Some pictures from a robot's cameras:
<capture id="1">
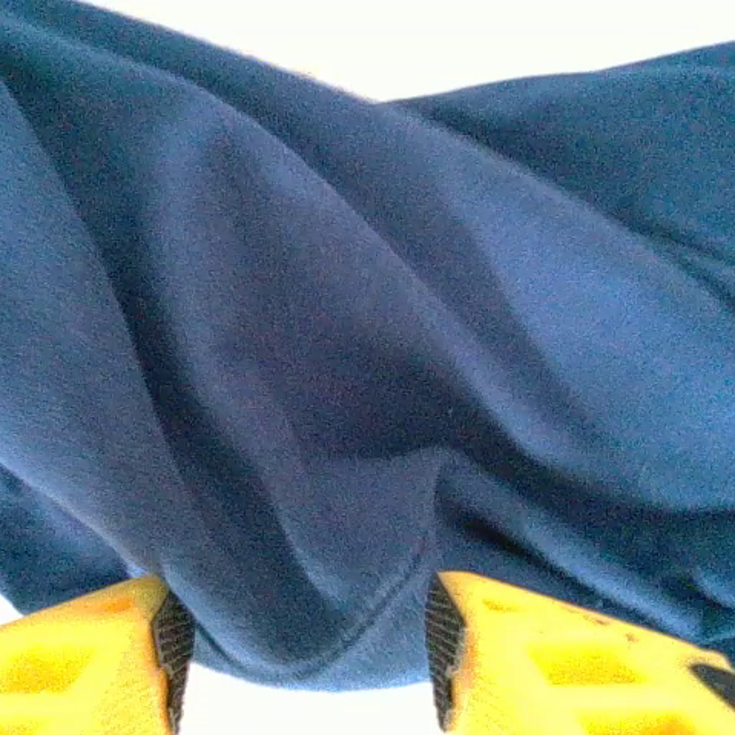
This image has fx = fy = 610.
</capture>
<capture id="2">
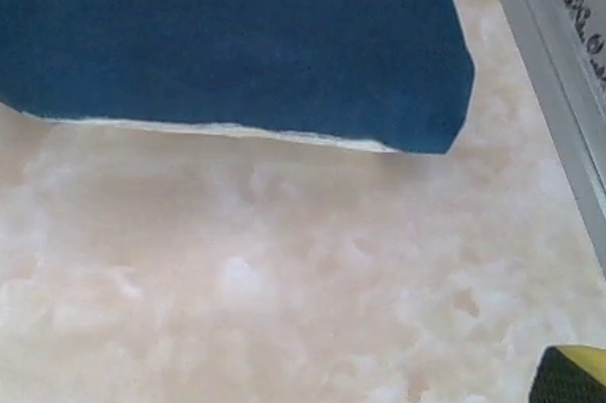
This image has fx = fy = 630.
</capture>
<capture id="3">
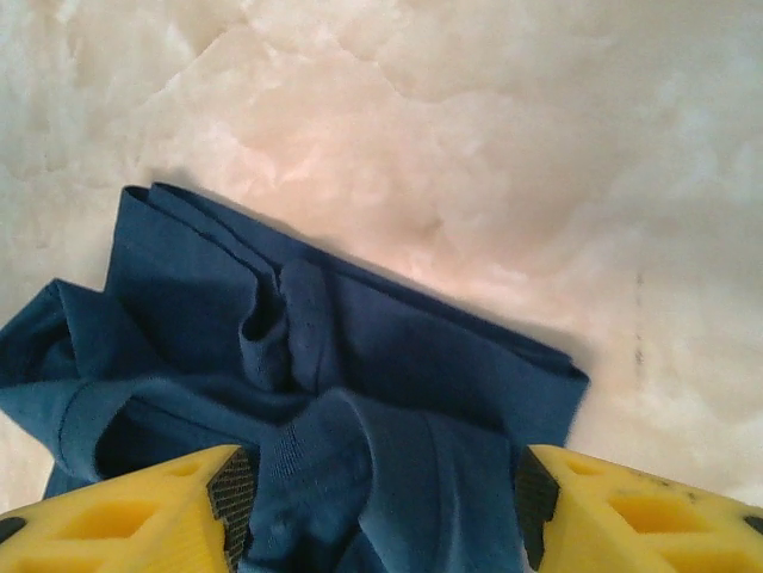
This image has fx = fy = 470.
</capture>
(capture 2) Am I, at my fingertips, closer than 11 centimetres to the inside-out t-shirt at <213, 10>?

no

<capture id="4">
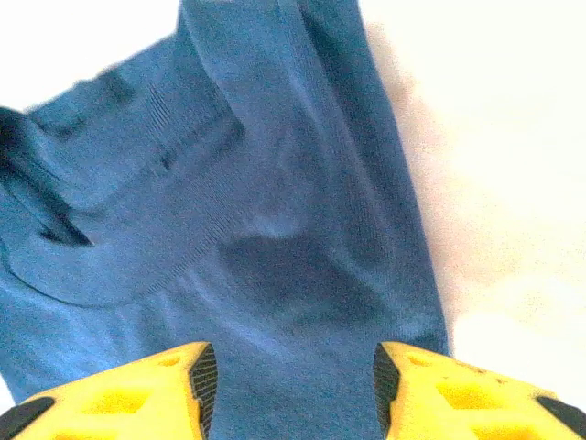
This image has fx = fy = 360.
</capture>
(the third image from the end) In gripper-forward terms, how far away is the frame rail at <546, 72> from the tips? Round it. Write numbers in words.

twenty-nine centimetres

